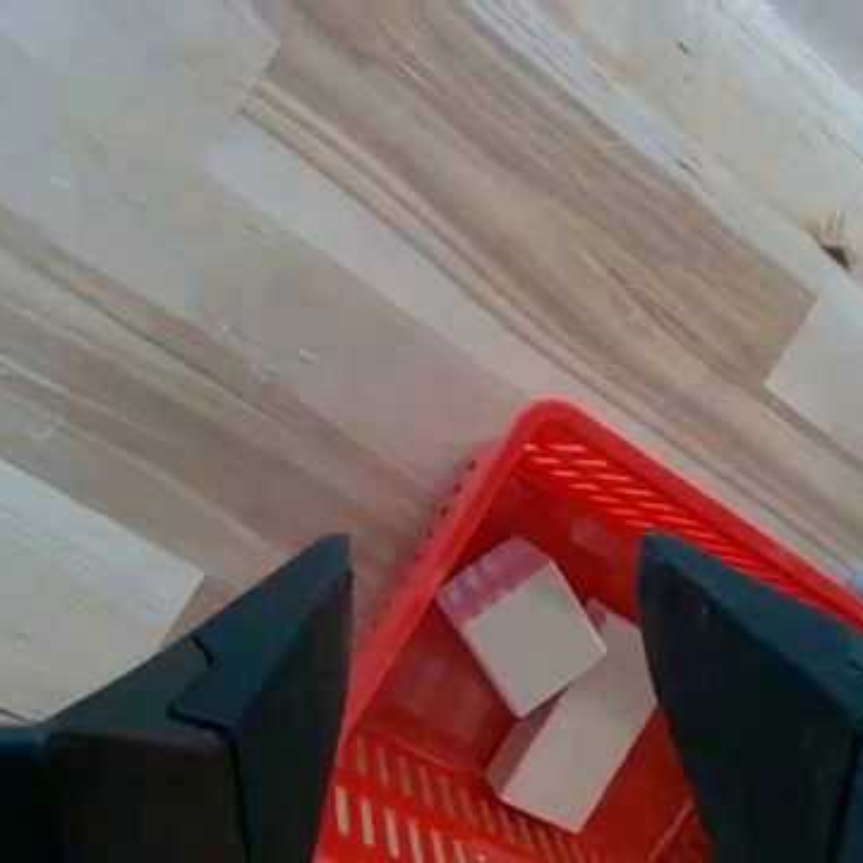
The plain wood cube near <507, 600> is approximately 2.8 cm in width.
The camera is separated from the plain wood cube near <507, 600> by 19.2 cm.
